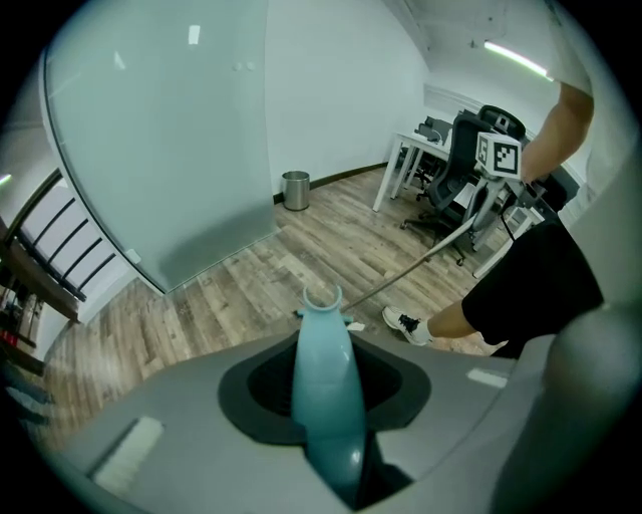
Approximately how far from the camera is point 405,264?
3.330 ft

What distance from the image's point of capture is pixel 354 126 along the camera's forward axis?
143.1 cm

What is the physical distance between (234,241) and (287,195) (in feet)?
2.017

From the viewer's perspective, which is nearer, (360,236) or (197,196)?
(197,196)

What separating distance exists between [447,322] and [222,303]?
105.2 cm

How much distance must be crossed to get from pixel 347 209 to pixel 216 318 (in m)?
1.347

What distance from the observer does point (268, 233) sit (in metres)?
1.064

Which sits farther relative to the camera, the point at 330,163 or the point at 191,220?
the point at 330,163

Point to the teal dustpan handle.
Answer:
(323, 351)

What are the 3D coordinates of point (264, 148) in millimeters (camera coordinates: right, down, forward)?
(-300, -571, 664)

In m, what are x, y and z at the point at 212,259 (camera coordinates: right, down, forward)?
(-0.695, 0.017, 0.838)

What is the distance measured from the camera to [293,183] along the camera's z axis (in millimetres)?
1140

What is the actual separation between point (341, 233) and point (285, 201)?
0.596 metres

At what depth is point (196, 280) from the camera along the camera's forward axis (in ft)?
2.560

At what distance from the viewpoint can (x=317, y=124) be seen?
1.128 metres

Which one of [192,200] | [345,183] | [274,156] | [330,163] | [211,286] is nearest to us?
[192,200]

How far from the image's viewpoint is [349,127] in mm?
1396

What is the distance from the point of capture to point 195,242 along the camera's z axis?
69.6 cm
